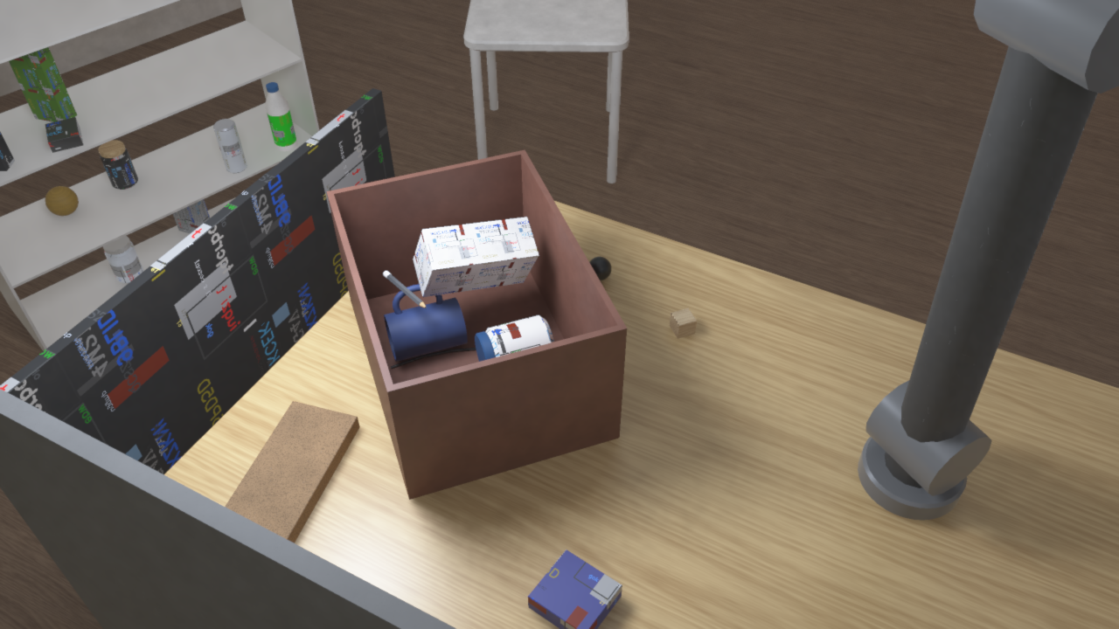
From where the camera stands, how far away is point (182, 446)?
5.200 feet

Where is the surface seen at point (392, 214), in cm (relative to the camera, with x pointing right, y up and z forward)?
(-24.9, 15.0, 141.8)

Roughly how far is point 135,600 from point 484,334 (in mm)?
552

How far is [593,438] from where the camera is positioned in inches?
51.26

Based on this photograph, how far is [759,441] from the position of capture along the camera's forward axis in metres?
1.32

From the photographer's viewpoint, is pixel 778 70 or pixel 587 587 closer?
pixel 587 587

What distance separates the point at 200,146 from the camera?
2.51 m

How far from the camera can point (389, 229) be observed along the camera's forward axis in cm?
143.5

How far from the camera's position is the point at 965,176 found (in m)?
2.83

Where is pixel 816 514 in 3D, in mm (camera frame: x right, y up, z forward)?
(335, -261, 1233)

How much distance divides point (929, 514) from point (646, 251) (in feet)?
2.05

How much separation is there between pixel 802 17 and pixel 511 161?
246.8 cm

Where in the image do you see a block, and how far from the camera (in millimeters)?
(683,323), 1438 millimeters

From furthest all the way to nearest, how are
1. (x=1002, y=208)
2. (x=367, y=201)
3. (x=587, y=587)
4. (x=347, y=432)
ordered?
1. (x=367, y=201)
2. (x=347, y=432)
3. (x=587, y=587)
4. (x=1002, y=208)

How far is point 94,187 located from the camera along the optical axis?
238.8 cm

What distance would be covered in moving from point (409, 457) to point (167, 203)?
4.803ft

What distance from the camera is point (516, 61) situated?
3305 millimetres

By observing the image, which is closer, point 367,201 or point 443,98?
point 367,201
